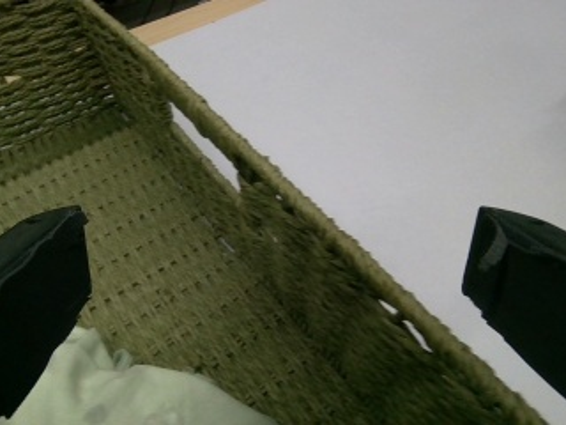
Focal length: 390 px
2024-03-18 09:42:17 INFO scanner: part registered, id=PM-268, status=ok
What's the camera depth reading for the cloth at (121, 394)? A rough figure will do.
The cloth at (121, 394) sits about 154mm away.
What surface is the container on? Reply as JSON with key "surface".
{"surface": "white tabletop"}
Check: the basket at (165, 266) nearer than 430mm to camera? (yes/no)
Yes.
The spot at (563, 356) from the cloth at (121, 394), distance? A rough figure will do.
Around 152mm.
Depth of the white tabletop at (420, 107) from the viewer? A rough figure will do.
Depth: 356mm.
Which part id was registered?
PM-268
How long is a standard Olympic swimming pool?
A standard Olympic swimming pool is 50 metres long.
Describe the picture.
A green woven basket with pale fabric inside sits on a white surface, with dark gripper fingers at the left and right edges.
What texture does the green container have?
It has a woven texture with small gaps between the strands.
